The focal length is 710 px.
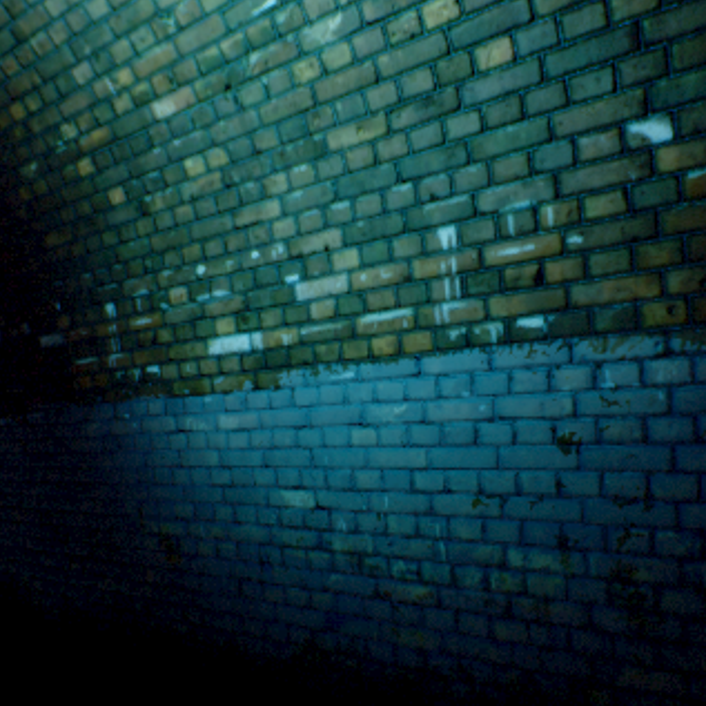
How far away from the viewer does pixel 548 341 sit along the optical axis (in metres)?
2.46

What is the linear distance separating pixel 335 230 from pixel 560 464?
1330 millimetres

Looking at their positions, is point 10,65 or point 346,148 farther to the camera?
point 10,65

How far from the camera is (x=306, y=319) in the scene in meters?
3.17

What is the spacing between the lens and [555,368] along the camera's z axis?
8.05 feet

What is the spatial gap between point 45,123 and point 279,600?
8.97ft

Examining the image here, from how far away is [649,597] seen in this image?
2245 millimetres

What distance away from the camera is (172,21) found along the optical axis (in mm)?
3172

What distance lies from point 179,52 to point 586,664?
117 inches

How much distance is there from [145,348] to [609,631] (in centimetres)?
271

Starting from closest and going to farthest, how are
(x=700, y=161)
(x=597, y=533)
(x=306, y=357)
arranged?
(x=700, y=161), (x=597, y=533), (x=306, y=357)

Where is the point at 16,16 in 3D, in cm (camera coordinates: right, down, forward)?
(-157, -156, 359)

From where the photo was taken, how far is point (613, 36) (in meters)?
2.24

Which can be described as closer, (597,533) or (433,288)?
(597,533)

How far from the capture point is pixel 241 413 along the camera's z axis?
3.46 m

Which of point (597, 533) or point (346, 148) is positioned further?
point (346, 148)

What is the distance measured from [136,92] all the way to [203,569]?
234 cm

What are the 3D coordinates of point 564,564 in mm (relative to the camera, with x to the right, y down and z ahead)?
(752, 754, 2432)

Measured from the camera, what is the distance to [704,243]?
214cm

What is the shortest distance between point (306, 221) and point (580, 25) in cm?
131

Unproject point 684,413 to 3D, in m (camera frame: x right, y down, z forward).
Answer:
(1.05, 0.19, 2.18)

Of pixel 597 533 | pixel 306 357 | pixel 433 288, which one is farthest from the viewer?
pixel 306 357

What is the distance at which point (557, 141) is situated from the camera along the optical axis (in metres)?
2.40
